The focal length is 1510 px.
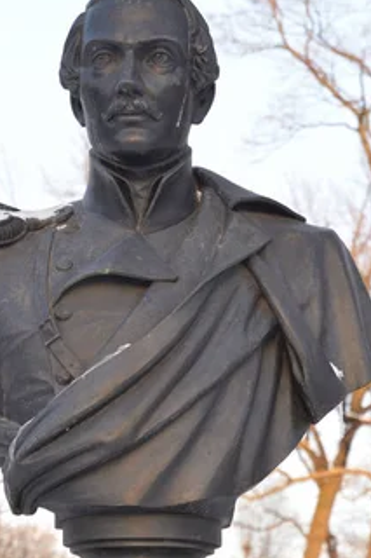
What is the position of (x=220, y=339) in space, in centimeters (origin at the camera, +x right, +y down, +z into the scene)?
(10, 18, 445)

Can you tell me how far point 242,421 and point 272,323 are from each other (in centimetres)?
36

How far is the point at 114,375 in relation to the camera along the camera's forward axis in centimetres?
420

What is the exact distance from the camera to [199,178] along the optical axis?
16.2ft

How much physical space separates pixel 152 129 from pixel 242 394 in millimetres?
853

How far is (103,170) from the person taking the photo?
15.6ft

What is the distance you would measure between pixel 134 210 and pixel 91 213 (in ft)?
0.53

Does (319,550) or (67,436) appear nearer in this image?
(67,436)

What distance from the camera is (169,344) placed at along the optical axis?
4.29 m

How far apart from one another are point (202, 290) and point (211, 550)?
767mm

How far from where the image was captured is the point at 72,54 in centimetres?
487

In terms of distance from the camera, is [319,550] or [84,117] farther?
[319,550]

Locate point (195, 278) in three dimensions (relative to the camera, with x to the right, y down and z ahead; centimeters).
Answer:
(3, 0, 454)

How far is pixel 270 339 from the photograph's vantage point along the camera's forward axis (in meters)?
4.55

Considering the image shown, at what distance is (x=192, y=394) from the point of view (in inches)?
169

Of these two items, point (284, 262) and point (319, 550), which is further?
point (319, 550)

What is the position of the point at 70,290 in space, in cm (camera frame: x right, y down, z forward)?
(-35, 3, 457)

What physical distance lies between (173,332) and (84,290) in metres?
0.39

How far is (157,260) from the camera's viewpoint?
4558mm

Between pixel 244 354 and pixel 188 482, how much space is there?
42 centimetres

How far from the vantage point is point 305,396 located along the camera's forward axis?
14.7 ft
